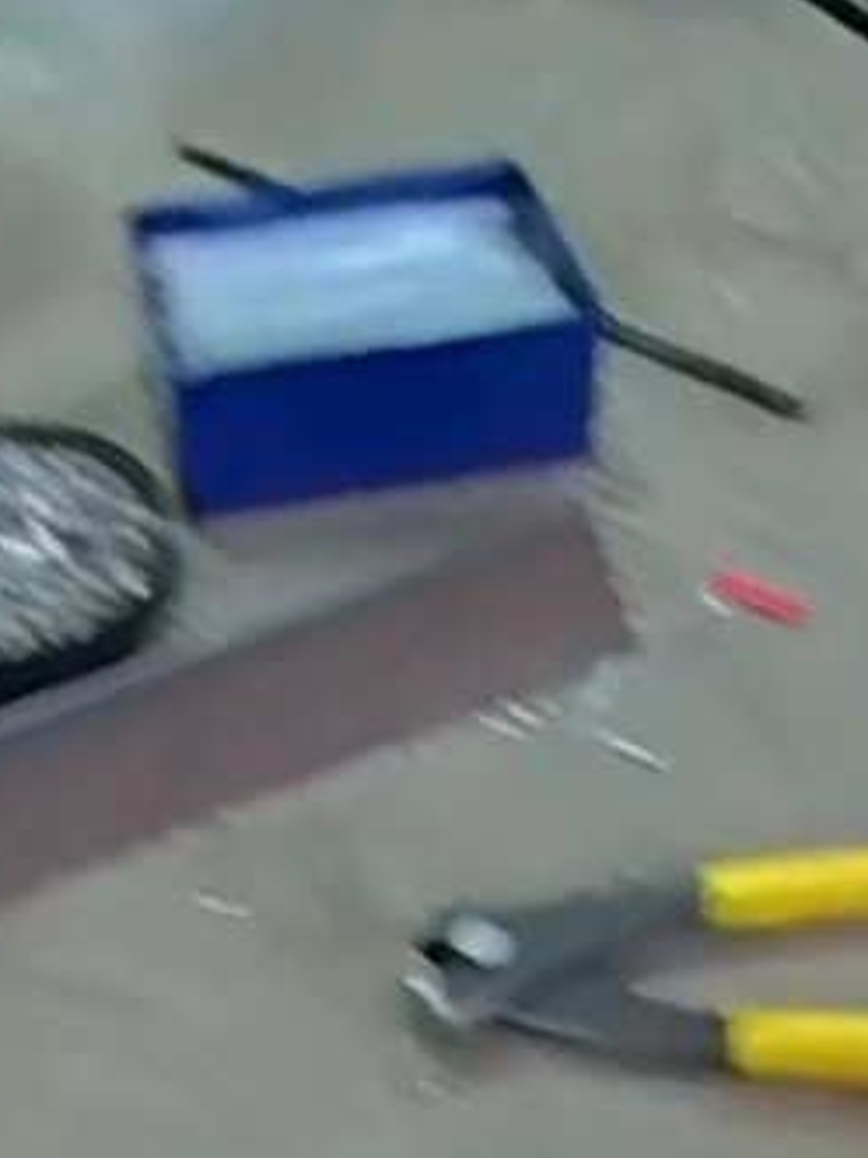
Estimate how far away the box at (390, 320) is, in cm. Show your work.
Opposite edges: (158, 365), (592, 293)
Actual size ≈ 11.3 cm
Apparent size = sqrt((592 - 158)^2 + (365 - 293)^2) = 440 px
Focal length ≈ 2100 px
Distance from the camera = focal length * actual size / apparent size = 2100 * 11.3 / 440 = 53.9 cm
